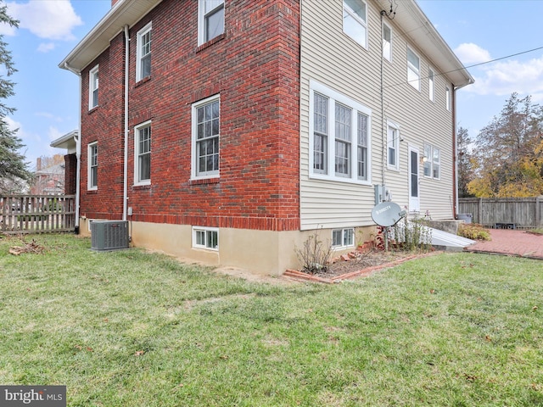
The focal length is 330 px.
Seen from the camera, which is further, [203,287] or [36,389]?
[203,287]

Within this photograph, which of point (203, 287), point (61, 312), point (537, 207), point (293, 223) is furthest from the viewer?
point (537, 207)

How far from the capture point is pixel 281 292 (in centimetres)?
450

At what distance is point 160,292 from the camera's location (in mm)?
4527

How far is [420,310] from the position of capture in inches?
144

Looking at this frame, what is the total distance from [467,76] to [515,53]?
638 centimetres

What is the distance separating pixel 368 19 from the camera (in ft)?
27.2

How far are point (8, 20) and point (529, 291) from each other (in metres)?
17.8

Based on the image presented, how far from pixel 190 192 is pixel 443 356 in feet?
19.1

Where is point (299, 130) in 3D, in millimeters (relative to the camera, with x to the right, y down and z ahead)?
(507, -1310, 5961)

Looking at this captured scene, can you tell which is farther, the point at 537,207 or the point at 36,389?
the point at 537,207

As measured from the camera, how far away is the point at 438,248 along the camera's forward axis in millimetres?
8172

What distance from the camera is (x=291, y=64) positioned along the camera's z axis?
5.79m

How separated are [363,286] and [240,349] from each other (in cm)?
252

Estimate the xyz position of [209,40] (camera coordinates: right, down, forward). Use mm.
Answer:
(-1334, -3495, 7145)

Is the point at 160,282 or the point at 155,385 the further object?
the point at 160,282

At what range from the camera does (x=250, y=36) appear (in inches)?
239

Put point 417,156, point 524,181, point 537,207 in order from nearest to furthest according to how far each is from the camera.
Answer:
point 417,156, point 537,207, point 524,181

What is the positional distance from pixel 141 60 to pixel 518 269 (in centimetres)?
1010

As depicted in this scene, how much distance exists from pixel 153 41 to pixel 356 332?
8780 mm

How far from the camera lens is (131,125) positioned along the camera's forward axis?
370 inches

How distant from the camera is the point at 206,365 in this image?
8.16 ft

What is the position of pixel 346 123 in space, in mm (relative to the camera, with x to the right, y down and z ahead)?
(1657, -1769, 7367)
